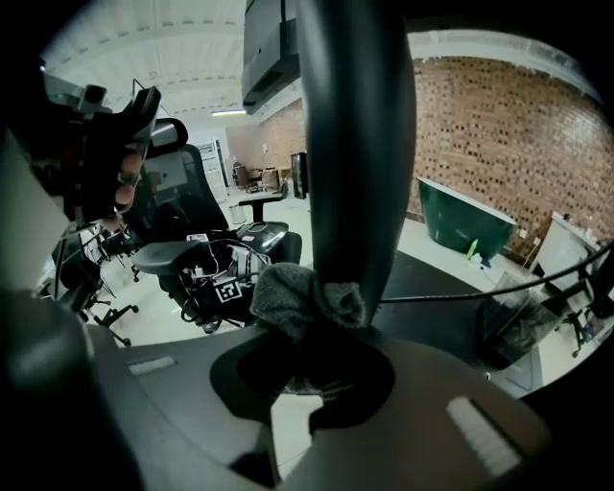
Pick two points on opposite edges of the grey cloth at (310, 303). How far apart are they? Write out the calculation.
Physical size: about 4.1 cm
Edges: (299, 339), (318, 279)
Size in the image = sqrt((318 - 299)^2 + (339 - 279)^2) = 63 px
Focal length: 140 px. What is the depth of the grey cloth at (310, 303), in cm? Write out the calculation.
Distance = focal length * physical size / size in the image = 140 * 4.1 / 63 = 9.1 cm
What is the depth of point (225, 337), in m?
0.065
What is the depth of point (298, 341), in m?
0.085
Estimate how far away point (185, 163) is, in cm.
52.0
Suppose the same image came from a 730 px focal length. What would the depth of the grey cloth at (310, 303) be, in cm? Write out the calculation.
Distance = focal length * physical size / size in the image = 730 * 4.1 / 63 = 47.5 cm
